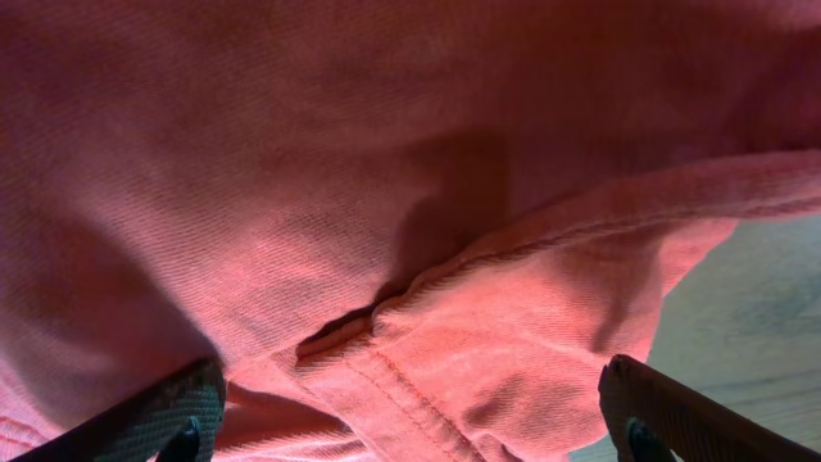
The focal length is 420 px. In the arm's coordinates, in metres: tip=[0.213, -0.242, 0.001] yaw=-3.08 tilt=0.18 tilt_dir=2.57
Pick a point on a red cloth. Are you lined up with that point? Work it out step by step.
Red cloth: pixel (475, 166)
Going straight down, the gripper lands at: (406, 365)
Offset right in the image ≈ 0.013 m
Offset up in the image ≈ 0.047 m
Image right, in the arm's axes = (cos(yaw), sin(yaw)) = (cos(-3.08), sin(-3.08)) = (-0.998, -0.062)
Image up, in the arm's axes = (-sin(yaw), cos(yaw)) = (0.062, -0.998)
Move = offset right × image right + offset up × image up = 0.013 × (-0.998, -0.062) + 0.047 × (0.062, -0.998) = (-0.010, -0.048) m
Goal = tip + move = (0.213, -0.242) + (-0.010, -0.048) = (0.203, -0.290) m
Distance to move = √((-0.010)² + (-0.048)²) = 0.049 m
Lined up (within 0.02 m)? 0.049 ≥ 0.02, so no
